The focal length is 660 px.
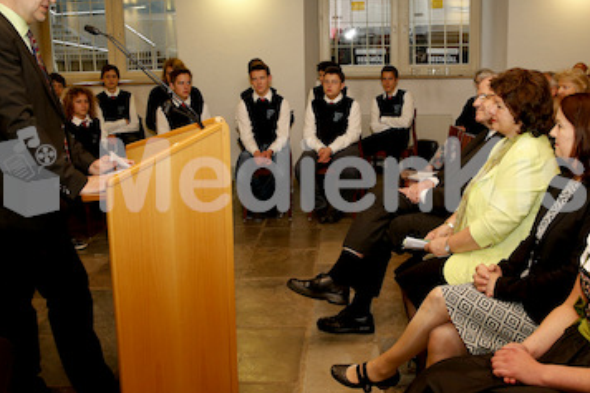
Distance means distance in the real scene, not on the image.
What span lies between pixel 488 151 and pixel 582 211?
115 cm

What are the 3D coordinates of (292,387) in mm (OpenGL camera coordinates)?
(-8, -774, -2729)

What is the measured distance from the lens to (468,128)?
586 cm

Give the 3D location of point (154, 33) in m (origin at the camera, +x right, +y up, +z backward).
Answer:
(-1.67, 1.95, -8.02)

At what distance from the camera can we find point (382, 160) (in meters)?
6.23

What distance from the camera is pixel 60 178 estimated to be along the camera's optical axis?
2.15m

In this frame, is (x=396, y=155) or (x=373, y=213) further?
(x=396, y=155)

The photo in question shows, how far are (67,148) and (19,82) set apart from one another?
0.33 meters

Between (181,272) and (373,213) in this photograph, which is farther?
(373,213)

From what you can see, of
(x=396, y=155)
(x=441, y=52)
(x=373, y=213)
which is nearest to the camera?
(x=373, y=213)

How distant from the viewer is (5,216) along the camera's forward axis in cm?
223

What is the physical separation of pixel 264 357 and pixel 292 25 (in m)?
4.64

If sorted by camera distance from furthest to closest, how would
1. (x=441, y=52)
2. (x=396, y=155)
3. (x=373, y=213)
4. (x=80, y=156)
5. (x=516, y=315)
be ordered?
(x=441, y=52), (x=396, y=155), (x=373, y=213), (x=80, y=156), (x=516, y=315)

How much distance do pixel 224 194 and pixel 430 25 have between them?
607 cm

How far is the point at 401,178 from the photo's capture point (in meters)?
4.34

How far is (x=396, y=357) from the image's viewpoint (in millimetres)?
2201

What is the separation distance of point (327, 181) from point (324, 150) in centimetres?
27

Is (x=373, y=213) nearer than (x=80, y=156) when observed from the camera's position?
No

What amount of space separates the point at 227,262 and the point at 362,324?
3.49 feet

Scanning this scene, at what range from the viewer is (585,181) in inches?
82.3

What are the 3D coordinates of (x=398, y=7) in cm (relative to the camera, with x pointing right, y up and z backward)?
(122, 222, -772)

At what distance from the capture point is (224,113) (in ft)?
23.6

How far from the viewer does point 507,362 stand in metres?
1.58
